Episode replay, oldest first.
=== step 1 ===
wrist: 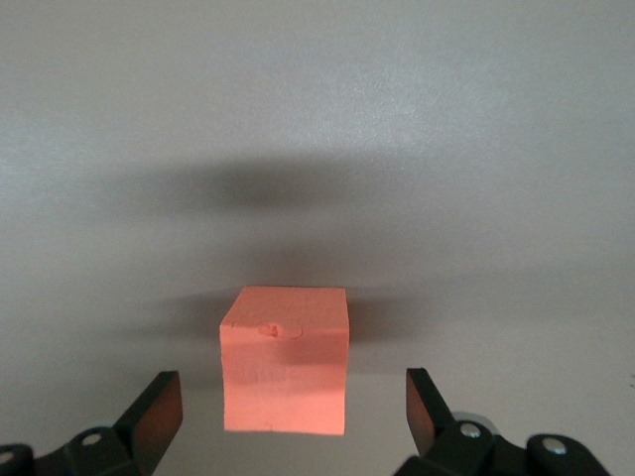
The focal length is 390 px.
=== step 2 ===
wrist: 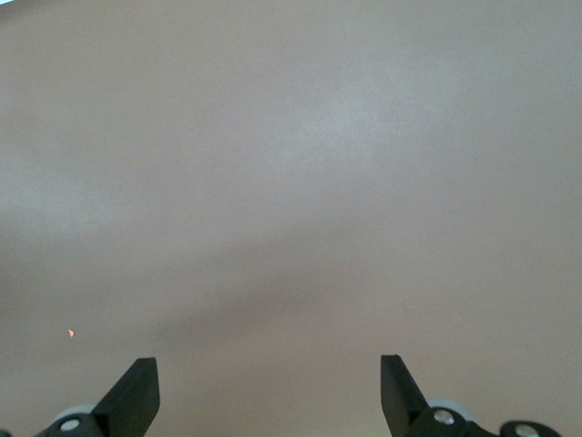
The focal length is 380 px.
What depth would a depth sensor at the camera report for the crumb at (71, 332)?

The z-distance from the camera to the crumb at (71, 332) is 680 mm.

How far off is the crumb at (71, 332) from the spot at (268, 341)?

A straight line from the spot at (268, 341) to the crumb at (71, 332) would be 356 mm long.

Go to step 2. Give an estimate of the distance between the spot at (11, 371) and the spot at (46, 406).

A straight line from the spot at (11, 371) to the spot at (46, 406) would be 91 mm long.

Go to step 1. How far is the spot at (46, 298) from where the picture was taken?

Seen from the camera, the spot at (46, 298) lies at a depth of 241 mm.

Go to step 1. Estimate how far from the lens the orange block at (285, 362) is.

Along the camera's viewing axis, the orange block at (285, 362) is 179 mm out.

